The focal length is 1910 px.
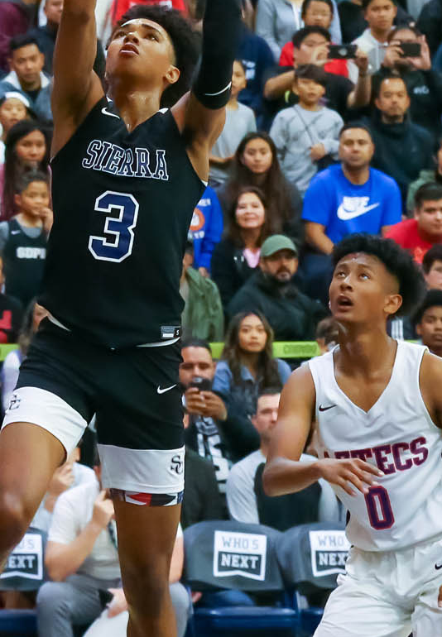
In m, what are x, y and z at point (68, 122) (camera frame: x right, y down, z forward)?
(-0.44, -0.56, 5.47)

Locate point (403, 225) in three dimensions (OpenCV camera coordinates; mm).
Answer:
(1071, -546, 11215)

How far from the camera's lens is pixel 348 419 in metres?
5.90

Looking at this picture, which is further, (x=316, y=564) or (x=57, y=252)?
(x=316, y=564)

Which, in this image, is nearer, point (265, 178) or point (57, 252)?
point (57, 252)

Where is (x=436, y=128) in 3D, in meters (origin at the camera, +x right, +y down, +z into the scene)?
(1.45, -1.28, 12.83)

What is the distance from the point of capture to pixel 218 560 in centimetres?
984

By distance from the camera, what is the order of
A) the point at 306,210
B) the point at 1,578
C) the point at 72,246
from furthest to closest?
the point at 306,210 → the point at 1,578 → the point at 72,246

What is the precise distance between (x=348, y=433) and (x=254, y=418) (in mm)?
4494

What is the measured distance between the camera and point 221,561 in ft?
32.3

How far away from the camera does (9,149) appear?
11034 mm

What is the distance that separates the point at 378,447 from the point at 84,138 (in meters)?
1.32

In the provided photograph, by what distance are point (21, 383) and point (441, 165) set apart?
6.73 m

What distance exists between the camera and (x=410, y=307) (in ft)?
19.9

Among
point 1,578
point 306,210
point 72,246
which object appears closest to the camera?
point 72,246

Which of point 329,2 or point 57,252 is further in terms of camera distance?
point 329,2

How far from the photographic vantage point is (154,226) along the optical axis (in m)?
5.34

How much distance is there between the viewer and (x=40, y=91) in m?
12.1

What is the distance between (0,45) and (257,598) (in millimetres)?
4648

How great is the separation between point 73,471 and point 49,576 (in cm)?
57

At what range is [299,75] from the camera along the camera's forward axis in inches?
476

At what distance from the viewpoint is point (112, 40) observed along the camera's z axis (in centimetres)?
555

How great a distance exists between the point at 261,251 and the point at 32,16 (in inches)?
114
